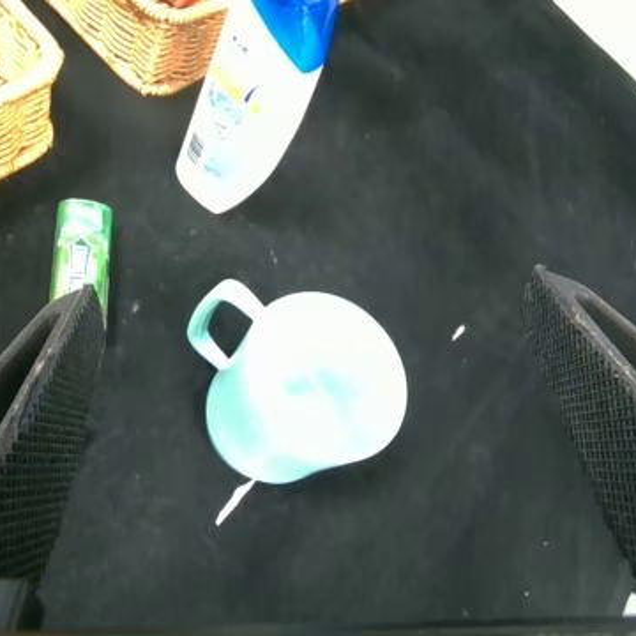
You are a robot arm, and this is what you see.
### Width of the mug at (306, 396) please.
Something like 9.6 cm.

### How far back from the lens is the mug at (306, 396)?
24.4 cm.

